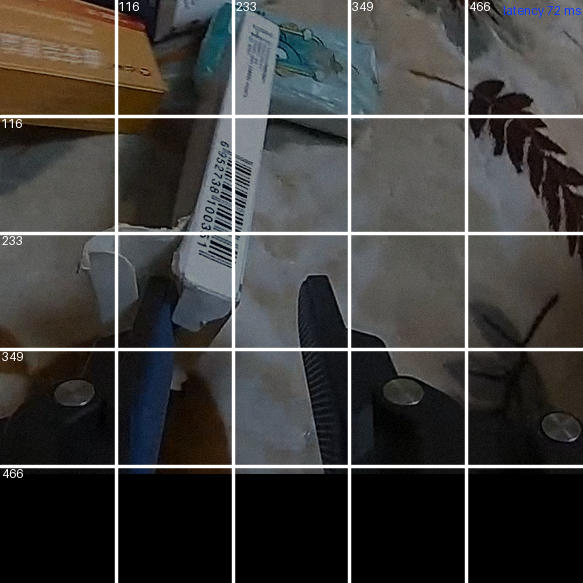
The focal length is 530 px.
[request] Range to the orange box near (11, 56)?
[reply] 14.2 centimeters
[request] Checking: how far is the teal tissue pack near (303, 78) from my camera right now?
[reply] 21.1 centimeters
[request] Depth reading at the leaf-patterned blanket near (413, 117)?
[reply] 24.2 centimeters
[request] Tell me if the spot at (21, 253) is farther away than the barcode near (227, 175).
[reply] yep
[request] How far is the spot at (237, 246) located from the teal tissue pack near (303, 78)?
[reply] 11.8 centimeters
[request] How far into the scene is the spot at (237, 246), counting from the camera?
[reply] 11.6 centimeters
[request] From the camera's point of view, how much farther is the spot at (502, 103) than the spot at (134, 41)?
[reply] 8.4 centimeters
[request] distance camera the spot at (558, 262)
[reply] 21.5 centimeters
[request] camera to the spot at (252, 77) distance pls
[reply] 15.0 centimeters
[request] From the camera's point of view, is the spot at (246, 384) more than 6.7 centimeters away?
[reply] yep
